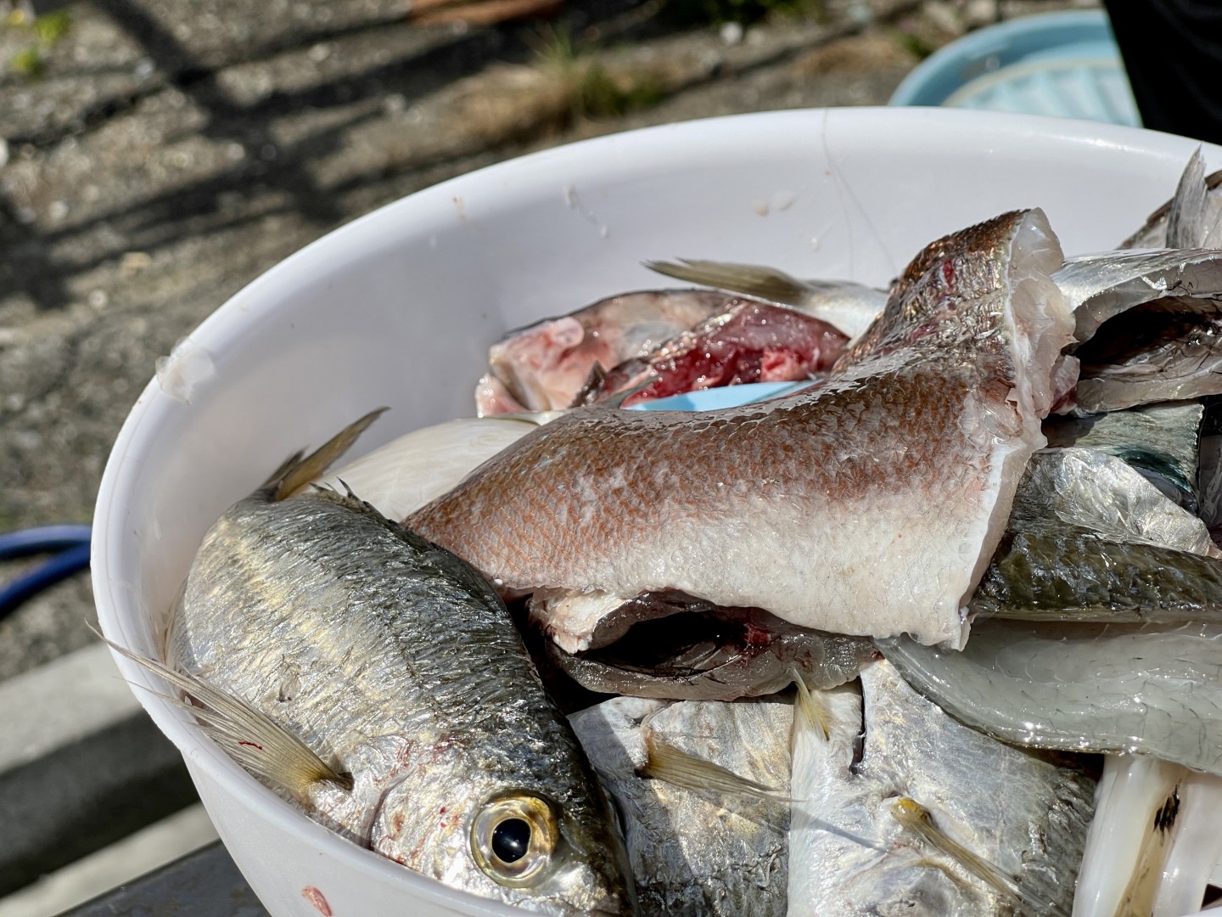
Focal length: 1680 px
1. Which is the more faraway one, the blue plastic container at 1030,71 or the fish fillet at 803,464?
The blue plastic container
